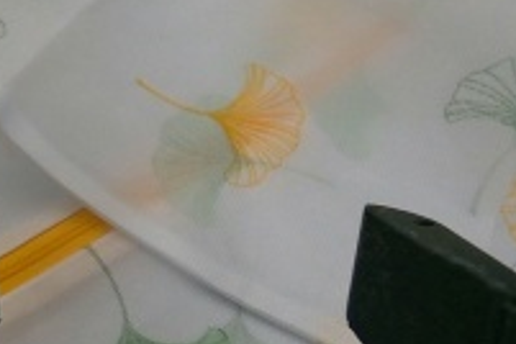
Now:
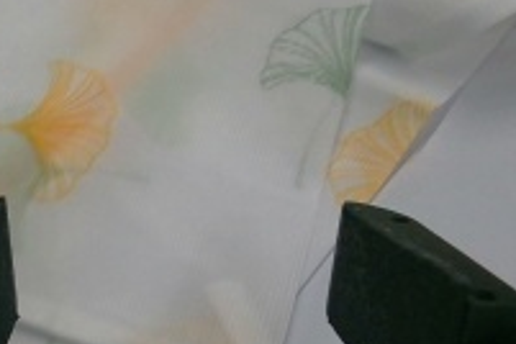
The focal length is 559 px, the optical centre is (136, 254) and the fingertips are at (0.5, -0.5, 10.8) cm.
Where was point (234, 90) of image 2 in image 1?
[417, 118]
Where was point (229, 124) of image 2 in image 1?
[413, 147]
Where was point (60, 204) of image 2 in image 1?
[251, 190]
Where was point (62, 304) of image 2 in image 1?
[253, 279]
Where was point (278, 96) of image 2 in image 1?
[460, 129]
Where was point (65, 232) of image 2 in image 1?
[256, 216]
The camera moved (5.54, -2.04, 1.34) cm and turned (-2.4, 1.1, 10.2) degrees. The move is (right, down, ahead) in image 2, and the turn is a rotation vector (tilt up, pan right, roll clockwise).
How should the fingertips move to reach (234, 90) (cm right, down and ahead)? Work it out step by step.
Same point in image 1: (417, 118)
Lens distortion: small
Without the rotation = (417, 118) rotated by (2.4, -1.1, -10.2) degrees = (377, 47)
Parallax in x = 377 - 234 = 143 px
Pixels from centre = 377 - 136 = 241 px
Depth = (focal length * move right - pixels from centre * move ahead) / parallax = (559 * 5.54 - 241 * 1.34) / 143 = (3096.86 - 322.94) / 143 = 2773.92 / 143 = 19.4 cm
Right of the camera = (x - centre x) * depth / focal length = (234 - 136) * 19.4 / 559 = 3.4 cm
Down from the camera = (y - centre y) * depth / focal length = (90 - 254) * 19.4 / 559 = -5.7 cm
Offset = (right, down, depth) - fingertips = (3.4, -5.7, 19.4) - (0.5, -0.5, 10.8) = (2.9, -5.2, 8.6) cm
Between the fingers? no
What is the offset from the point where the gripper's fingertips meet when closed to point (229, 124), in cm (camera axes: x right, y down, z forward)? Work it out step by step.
Same point in image 1: (413, 147)
Lens distortion: small
Without the rotation = (413, 147) rotated by (2.4, -1.1, -10.2) degrees = (377, 77)
Parallax in x = 377 - 229 = 148 px
Pixels from centre = 377 - 136 = 241 px
Depth = (focal length * move right - pixels from centre * move ahead) / parallax = (559 * 5.54 - 241 * 1.34) / 148 = (3096.86 - 322.94) / 148 = 2773.92 / 148 = 18.7 cm
Right of the camera = (x - centre x) * depth / focal length = (229 - 136) * 18.7 / 559 = 3.1 cm
Down from the camera = (y - centre y) * depth / focal length = (124 - 254) * 18.7 / 559 = -4.3 cm
Offset = (right, down, depth) - fingertips = (3.1, -4.3, 18.7) - (0.5, -0.5, 10.8) = (2.6, -3.8, 7.9) cm
Between the fingers? no
